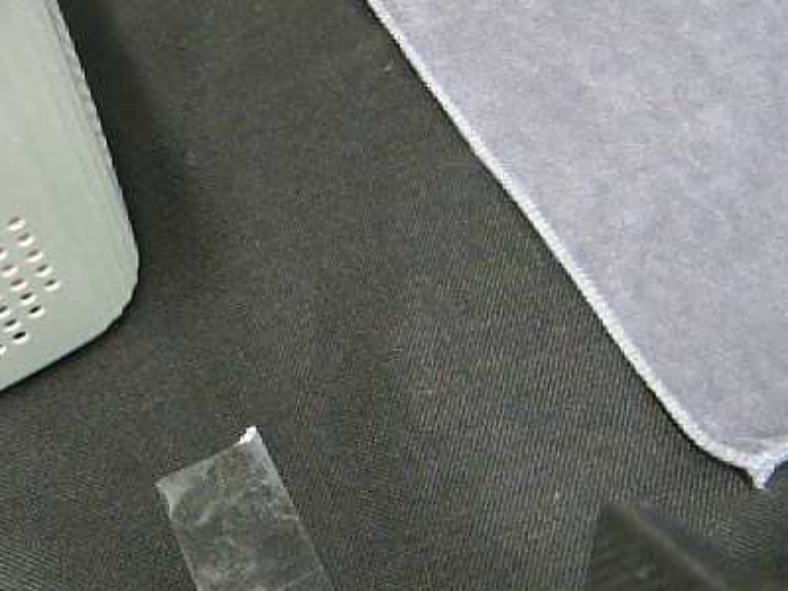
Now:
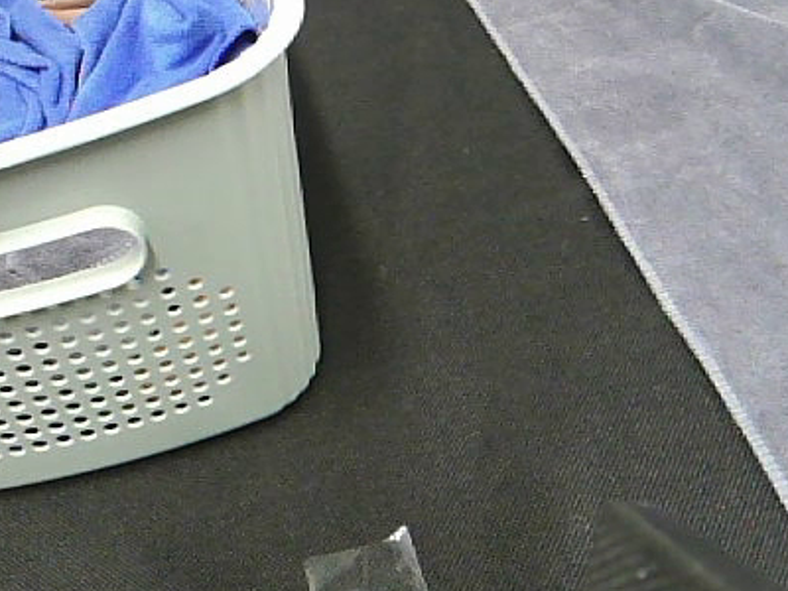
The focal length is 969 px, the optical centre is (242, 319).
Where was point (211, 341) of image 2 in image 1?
[12, 277]
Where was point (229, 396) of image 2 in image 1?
[47, 328]
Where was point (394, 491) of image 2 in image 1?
[238, 391]
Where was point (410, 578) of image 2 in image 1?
[266, 478]
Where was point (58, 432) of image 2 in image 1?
out of view
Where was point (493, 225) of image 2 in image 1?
[297, 89]
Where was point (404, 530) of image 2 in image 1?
[253, 431]
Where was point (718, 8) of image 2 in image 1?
out of view
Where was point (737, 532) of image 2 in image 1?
[570, 370]
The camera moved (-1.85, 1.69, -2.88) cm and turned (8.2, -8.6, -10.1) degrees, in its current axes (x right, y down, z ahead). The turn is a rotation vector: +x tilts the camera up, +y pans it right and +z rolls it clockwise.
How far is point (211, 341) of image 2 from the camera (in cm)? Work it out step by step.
In image 1: (12, 277)
Lens distortion: small
Without the rotation = (12, 277) rotated by (-8.2, 8.6, 10.1) degrees = (159, 389)
Parallax in x = 159 - 211 = -52 px
Pixels from centre = 159 - 242 = -83 px
Depth = (focal length * move right - pixels from centre * move ahead) / parallax = (969 * (-1.85) - (-83) * (-2.88)) / (-52) = (-1792.65 - 239.04) / (-52) = -2031.69 / (-52) = 39.1 cm
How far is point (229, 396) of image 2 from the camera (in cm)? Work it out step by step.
In image 1: (47, 328)
Lens distortion: small
Without the rotation = (47, 328) rotated by (-8.2, 8.6, 10.1) degrees = (183, 444)
Parallax in y = 444 - 396 = 48 px
Pixels from centre = 444 - 319 = 125 px
Depth = (focal length * move down - pixels from centre * move ahead) / parallax = (969 * 1.69 - 125 * (-2.88)) / 48 = (1637.61 - (-360)) / 48 = 1997.61 / 48 = 41.6 cm
